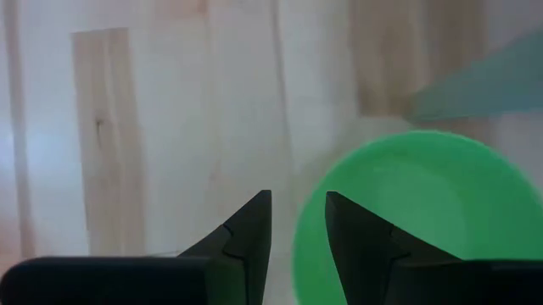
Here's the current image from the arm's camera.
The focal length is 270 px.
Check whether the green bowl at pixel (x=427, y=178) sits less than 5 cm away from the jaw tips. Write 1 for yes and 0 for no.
0
